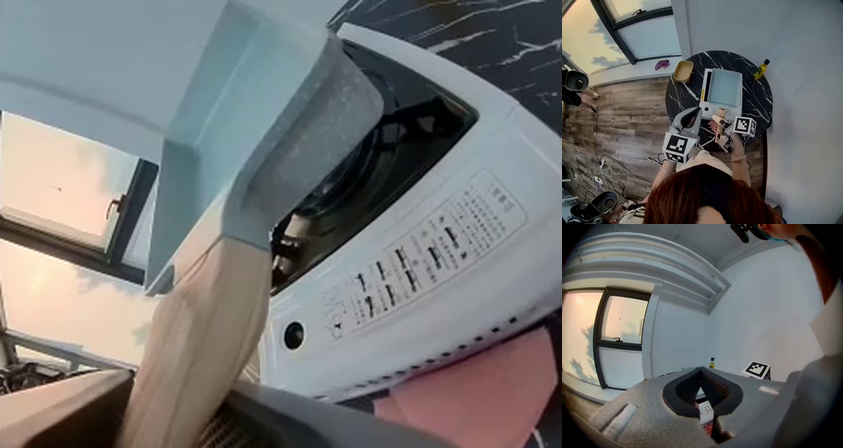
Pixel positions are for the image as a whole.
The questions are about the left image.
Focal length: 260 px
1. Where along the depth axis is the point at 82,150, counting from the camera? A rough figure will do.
100 centimeters
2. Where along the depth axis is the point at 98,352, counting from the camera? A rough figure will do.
215 centimeters
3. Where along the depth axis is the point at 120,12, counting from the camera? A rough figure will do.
57 centimeters
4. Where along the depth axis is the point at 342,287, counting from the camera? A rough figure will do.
20 centimeters
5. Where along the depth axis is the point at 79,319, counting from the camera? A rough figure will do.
173 centimeters
